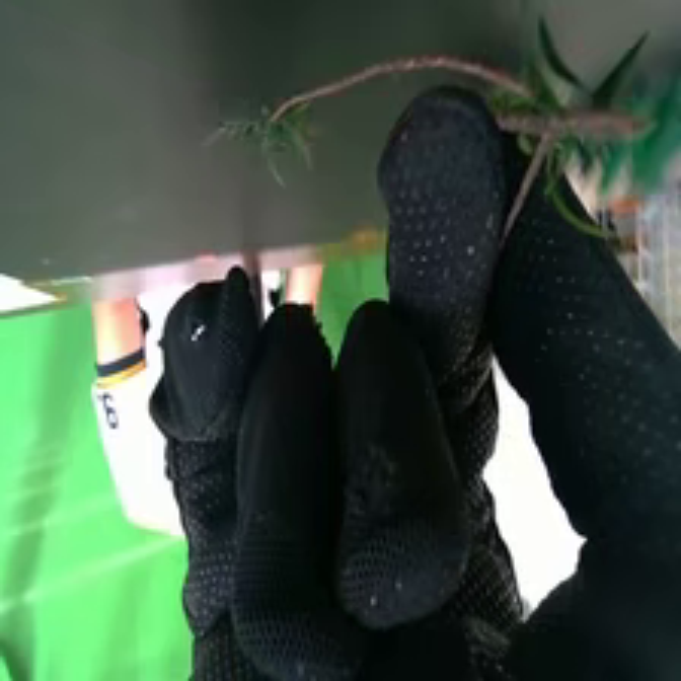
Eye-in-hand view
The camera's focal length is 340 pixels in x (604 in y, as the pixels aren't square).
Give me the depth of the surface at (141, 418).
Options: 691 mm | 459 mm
691 mm
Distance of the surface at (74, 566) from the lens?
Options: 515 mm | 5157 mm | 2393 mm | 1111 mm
1111 mm
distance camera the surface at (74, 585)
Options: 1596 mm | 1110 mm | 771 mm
1110 mm
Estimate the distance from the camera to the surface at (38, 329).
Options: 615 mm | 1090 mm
1090 mm
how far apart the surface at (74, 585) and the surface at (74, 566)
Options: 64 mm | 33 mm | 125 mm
33 mm
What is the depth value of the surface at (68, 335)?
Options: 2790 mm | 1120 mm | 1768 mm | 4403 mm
1120 mm
